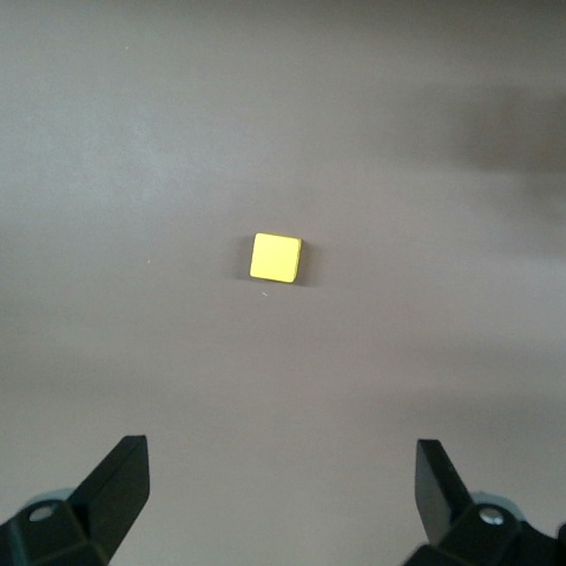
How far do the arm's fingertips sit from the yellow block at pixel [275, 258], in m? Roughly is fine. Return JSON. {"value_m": 0.36}
